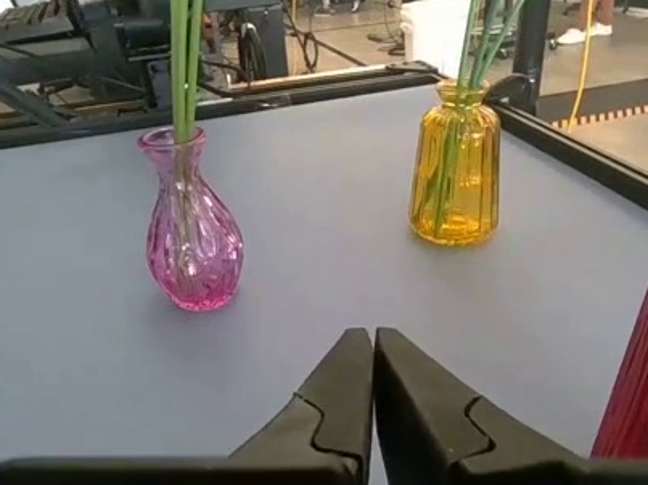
Between the surface at (5, 81) and the surface at (475, 187), how far is it?
a: 110 centimeters
b: 34 centimeters
c: 62 centimeters
c
More than 100 centimeters between the camera and the surface at (505, 161)?
a: No
b: Yes
a
Which sits in front relative to the camera, the surface at (433, 40) or the surface at (314, 323)?
a: the surface at (314, 323)
b: the surface at (433, 40)
a
Along the viewing direction, how far away is the surface at (470, 440)?
a: 3 centimeters
b: 11 centimeters
c: 6 centimeters
c
